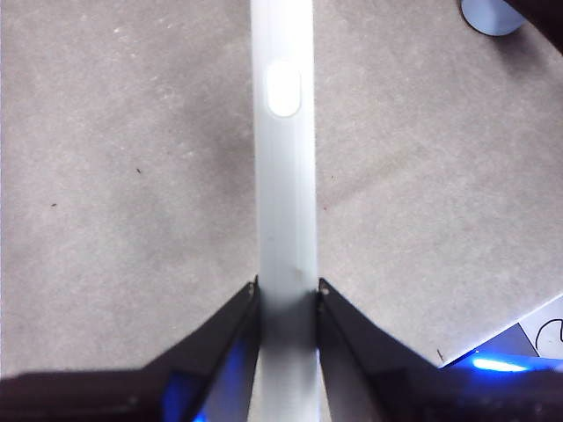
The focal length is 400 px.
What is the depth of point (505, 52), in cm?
35.7
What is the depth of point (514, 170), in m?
0.335
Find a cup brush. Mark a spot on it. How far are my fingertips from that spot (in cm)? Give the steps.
Where the fingertips would meet: at (287, 292), depth ~ 13.3 cm
Cup brush: at (283, 157), depth ~ 11.5 cm
Ahead = object depth - fingertip depth = 11.5 - 13.3 = -1.8 cm
Right of the fingertips ~ -0.1 cm
Down from the fingertips ~ -4.2 cm
Total distance = sqrt(ahead**2 + right**2 + down**2) = sqrt((-1.8)**2 + (-0.1)**2 + (-4.2)**2) = 4.6 cm
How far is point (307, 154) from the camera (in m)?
0.116
